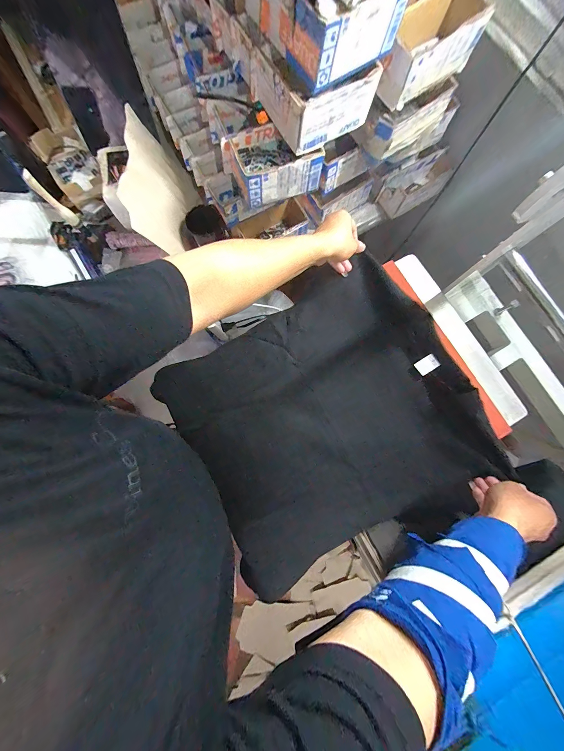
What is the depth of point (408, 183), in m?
0.642
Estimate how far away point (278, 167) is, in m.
0.473
